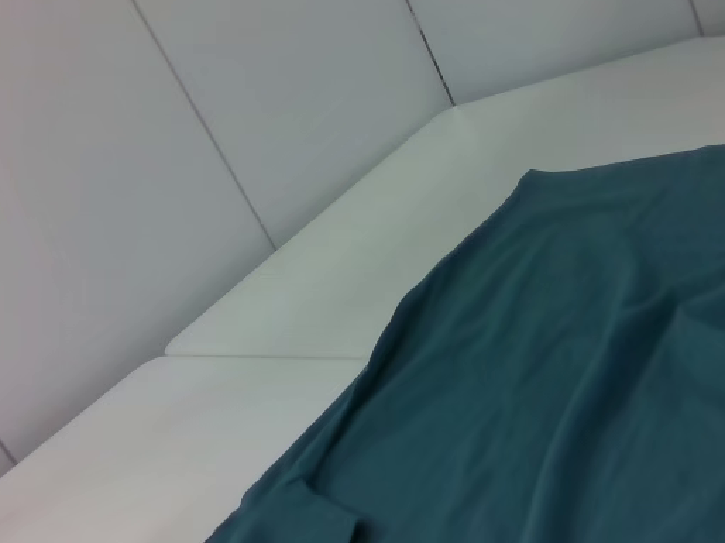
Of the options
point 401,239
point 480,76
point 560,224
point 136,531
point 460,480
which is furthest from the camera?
point 480,76

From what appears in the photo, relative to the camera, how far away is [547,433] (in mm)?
478

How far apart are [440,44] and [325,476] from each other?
0.821m

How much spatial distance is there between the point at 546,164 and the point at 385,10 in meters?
0.444

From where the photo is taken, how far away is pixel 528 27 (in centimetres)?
111.0

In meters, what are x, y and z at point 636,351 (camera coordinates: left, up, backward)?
(-0.158, -0.046, -0.498)

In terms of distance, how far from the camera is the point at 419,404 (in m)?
0.568

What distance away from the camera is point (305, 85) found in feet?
3.621

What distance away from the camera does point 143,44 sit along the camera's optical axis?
961 millimetres

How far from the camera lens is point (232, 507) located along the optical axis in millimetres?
577

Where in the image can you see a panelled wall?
(182, 78)

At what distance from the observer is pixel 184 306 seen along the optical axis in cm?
100.1

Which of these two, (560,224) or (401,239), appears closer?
(560,224)

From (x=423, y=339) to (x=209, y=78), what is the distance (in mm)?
518

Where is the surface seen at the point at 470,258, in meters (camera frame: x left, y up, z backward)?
(-0.093, 0.011, -0.733)

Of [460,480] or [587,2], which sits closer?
[460,480]

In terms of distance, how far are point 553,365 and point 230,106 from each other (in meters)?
0.630

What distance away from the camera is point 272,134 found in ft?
3.519
